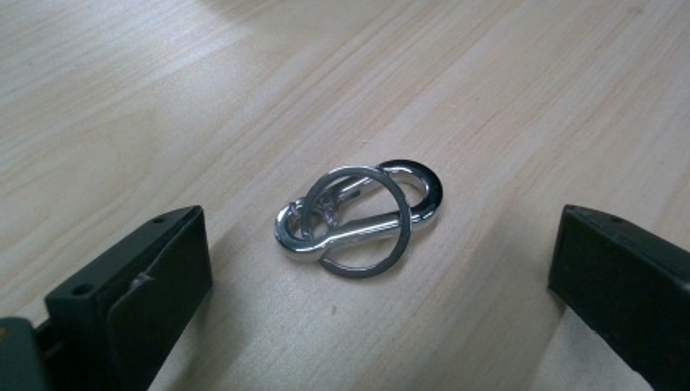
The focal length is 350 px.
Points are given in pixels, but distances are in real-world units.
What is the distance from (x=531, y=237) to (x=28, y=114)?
171 millimetres

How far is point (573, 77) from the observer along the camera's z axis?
133 millimetres

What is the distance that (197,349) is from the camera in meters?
0.090

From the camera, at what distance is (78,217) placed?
105 millimetres

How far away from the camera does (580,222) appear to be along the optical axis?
0.076 meters

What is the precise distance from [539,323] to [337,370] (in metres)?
0.055

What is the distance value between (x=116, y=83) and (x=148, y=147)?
0.034 meters

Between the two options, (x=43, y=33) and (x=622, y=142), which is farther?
(x=43, y=33)

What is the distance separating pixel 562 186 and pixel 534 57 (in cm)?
5.7

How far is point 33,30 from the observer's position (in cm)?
14.1

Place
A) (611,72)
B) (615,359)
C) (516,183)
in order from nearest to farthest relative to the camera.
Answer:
(615,359) → (516,183) → (611,72)

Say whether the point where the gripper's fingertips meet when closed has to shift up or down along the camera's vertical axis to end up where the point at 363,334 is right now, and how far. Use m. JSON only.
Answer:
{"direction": "down", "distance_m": 0.029}

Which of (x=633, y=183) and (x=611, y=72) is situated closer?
(x=633, y=183)

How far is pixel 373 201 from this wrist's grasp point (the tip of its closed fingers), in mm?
7

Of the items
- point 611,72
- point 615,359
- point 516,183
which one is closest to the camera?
point 615,359

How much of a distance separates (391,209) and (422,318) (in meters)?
0.032

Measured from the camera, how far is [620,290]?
6.7 centimetres

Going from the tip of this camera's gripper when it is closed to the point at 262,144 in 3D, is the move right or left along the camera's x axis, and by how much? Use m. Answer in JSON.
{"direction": "left", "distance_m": 0.037}

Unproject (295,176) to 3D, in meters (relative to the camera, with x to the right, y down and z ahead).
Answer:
(-0.016, -0.006, 0.112)

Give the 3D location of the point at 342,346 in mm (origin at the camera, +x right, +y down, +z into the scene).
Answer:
(-1, 39, 91)

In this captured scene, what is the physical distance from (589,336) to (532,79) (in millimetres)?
90

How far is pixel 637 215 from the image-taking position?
0.108m

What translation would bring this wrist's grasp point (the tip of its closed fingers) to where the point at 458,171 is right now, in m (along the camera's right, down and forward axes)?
(0.027, -0.015, 0.000)

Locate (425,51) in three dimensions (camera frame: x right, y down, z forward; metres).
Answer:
(0.031, -0.056, 0.138)

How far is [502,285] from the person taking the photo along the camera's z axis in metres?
0.098

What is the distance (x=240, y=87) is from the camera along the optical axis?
0.128 m

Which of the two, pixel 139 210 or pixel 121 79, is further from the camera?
pixel 121 79
